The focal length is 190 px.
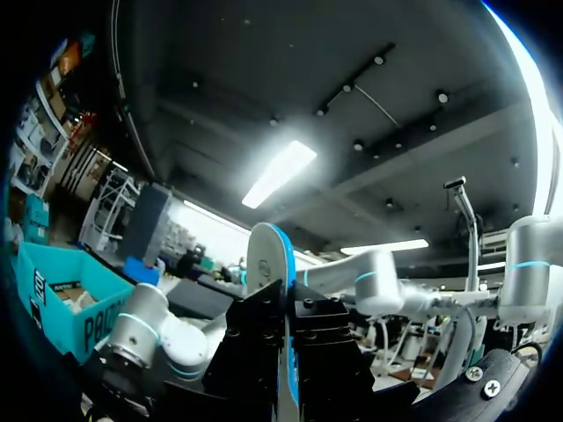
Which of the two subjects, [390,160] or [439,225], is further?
[439,225]

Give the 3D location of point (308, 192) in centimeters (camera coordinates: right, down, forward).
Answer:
(37.8, -42.0, 324.5)

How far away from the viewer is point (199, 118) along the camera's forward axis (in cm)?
223.9

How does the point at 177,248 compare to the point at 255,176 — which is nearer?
the point at 255,176

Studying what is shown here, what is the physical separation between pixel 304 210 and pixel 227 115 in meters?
2.236

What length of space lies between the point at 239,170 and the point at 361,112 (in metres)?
2.245

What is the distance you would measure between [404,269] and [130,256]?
5968 mm

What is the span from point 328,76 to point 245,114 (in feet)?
3.817

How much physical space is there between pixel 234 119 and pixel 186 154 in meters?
1.548

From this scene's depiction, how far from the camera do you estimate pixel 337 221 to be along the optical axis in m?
3.692

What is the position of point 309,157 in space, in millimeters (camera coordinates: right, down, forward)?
(242, -629, 1936)

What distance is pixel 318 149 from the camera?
231.5 cm

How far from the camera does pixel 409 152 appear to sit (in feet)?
5.119

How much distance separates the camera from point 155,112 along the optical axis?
7.024 ft

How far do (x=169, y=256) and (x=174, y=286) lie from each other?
2.191 m

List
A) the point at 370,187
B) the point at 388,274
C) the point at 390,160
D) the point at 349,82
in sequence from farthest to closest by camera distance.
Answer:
the point at 370,187, the point at 390,160, the point at 349,82, the point at 388,274

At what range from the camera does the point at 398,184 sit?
2.328 meters

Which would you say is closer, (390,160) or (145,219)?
(145,219)

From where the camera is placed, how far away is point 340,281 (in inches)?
19.30

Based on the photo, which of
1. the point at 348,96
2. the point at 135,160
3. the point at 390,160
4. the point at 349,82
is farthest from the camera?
the point at 135,160

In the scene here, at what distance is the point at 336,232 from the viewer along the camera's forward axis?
4.176 m

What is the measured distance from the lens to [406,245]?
10.712 feet

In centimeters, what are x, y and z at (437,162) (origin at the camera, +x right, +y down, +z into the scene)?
(187.7, -67.1, 168.0)
